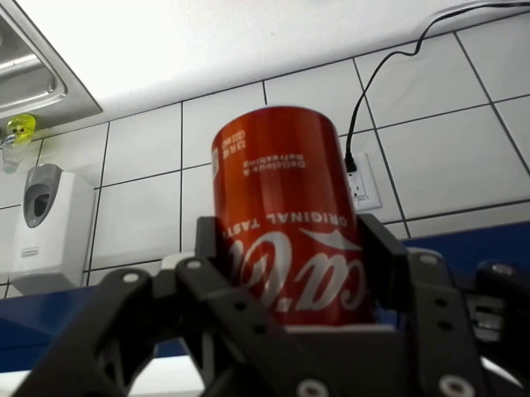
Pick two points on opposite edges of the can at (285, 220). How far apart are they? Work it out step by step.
True size ~ 5.0 cm
Endpoints: (221, 233), (353, 208)
Size in pixels = sqrt((353 - 221)**2 + (233 - 208)**2) = 134 px
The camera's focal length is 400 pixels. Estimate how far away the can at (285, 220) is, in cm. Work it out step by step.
Distance from the camera = focal length * true size / size in pixels = 400 * 5.0 / 134 = 14.9 cm
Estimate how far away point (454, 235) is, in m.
0.317
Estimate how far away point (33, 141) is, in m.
1.069
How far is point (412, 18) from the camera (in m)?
0.787
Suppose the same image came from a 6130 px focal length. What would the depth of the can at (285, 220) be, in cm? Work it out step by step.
Distance from the camera = focal length * true size / size in pixels = 6130 * 5.0 / 134 = 228.7 cm
